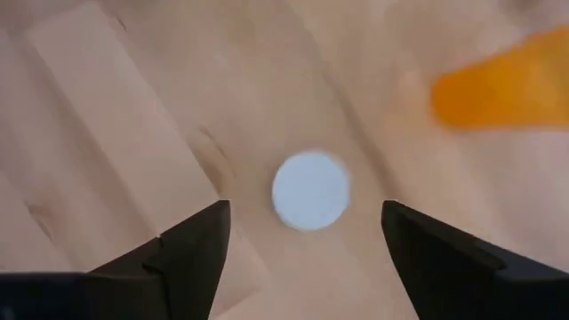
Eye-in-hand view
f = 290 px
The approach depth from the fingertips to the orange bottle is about 2.7 centimeters.
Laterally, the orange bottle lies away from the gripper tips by 8.4 centimeters right.
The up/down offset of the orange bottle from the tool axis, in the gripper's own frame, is 4.1 centimeters up.
